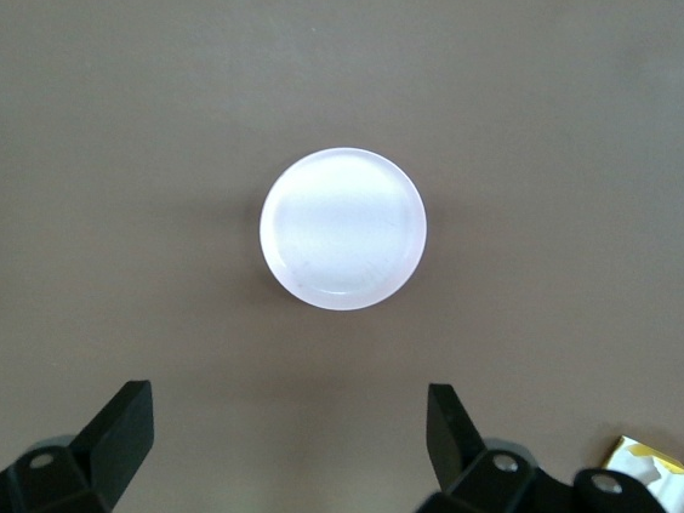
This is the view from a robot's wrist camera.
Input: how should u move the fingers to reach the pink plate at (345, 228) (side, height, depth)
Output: 3.6 centimeters to the right, then 1.1 centimeters up, then 37.6 centimeters forward.
